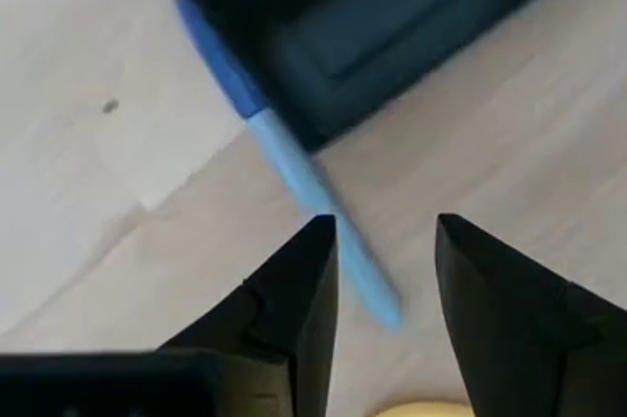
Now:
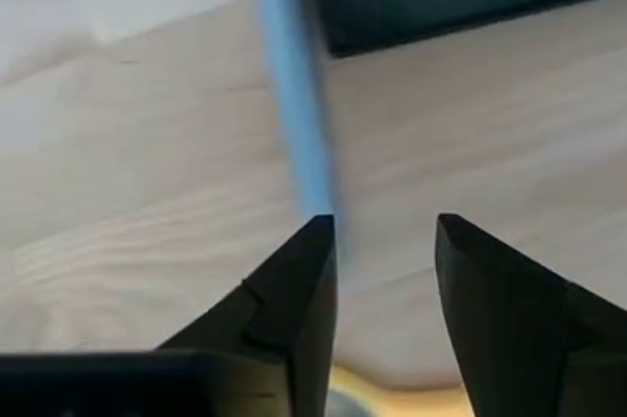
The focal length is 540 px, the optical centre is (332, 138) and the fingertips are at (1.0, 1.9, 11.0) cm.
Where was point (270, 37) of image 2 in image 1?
[272, 153]
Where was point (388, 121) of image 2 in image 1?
[386, 178]
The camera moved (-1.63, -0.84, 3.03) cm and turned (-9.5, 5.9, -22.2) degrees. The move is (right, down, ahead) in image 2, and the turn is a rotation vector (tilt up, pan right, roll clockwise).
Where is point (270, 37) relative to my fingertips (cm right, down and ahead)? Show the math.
In image 1: (272, 153)
Lens distortion: small
With the camera's turn undone = (272, 153) rotated by (9.5, -5.9, 22.2) degrees = (231, 29)
Disparity in x = 231 − 270 = -39 px
Pixels from centre = 231 − 332 = -101 px
Depth = (focal length × move right − pixels from centre × move ahead) / disparity = (540 × (-1.63) − (-101) × 3.03) / (-39) = (-880.2 − (-306.03)) / (-39) = -574.17 / (-39) = 14.7 cm
Right of the camera = (x − centre x) × depth / focal length = (270 − 332) × 14.7 / 540 = -1.7 cm
Down from the camera = (y − centre y) × depth / focal length = (37 − 138) × 14.7 / 540 = -2.7 cm
From the fingertips = (right, down, depth) − fingertips = (-1.7, -2.7, 14.7) − (1.0, 1.9, 11.0) = (-2.7, -4.6, 3.7) cm
Between the fingers? no
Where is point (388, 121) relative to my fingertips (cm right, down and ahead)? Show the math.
In image 1: (386, 178)
Lens distortion: small
With the camera's turn undone = (386, 178) rotated by (9.5, -5.9, 22.2) degrees = (330, 97)
Disparity in x = 330 − 388 = -58 px
Pixels from centre = 330 − 332 = -2 px
Depth = (focal length × move right − pixels from centre × move ahead) / disparity = (540 × (-1.63) − (-2) × 3.03) / (-58) = (-880.2 − (-6.06)) / (-58) = -874.14 / (-58) = 15.1 cm
Right of the camera = (x − centre x) × depth / focal length = (388 − 332) × 15.1 / 540 = 1.6 cm
Down from the camera = (y − centre y) × depth / focal length = (121 − 138) × 15.1 / 540 = -0.5 cm
From the fingertips = (right, down, depth) − fingertips = (1.6, -0.5, 15.1) − (1.0, 1.9, 11.0) = (0.6, -2.4, 4.1) cm
Between the fingers? no
